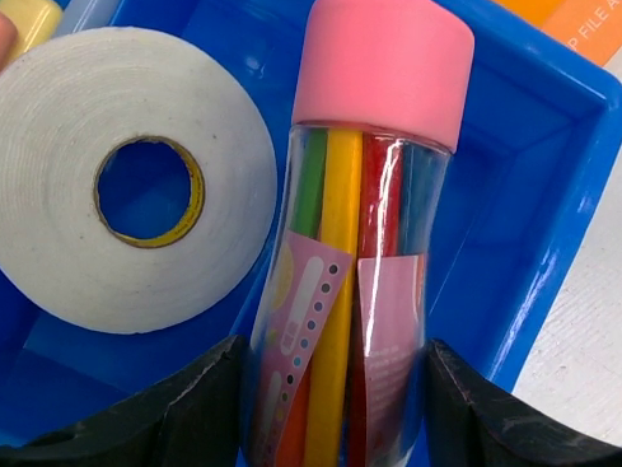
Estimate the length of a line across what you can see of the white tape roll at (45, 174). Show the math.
Real size ≈ 10.5 cm
Opposite edges: (86, 31), (160, 328)
Size in pixels = √((160 − 86)² + (328 − 31)²) = 306 px
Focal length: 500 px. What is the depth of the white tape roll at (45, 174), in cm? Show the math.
Depth = focal length × real size / size in pixels = 500 × 10.5 / 306 = 17.2 cm
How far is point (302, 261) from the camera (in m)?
0.117
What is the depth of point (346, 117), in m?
0.112
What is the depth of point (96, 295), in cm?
17.8
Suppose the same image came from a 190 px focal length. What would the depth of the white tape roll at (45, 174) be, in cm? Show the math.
Depth = focal length × real size / size in pixels = 190 × 10.5 / 306 = 6.5 cm
